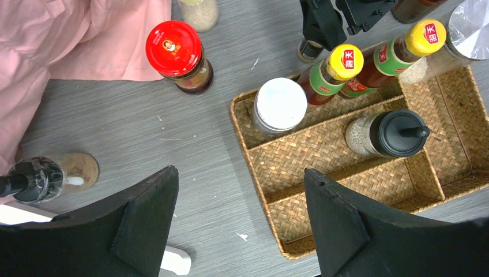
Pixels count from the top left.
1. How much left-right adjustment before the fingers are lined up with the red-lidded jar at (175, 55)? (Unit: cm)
7.8 cm left
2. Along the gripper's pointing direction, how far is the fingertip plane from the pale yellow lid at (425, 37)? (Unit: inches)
5.5 in
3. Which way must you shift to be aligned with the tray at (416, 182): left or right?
right
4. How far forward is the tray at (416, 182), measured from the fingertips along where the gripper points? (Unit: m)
0.126 m
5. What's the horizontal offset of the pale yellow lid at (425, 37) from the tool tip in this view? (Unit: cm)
17.2 cm right
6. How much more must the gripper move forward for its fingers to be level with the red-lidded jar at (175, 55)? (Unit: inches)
7.1 in
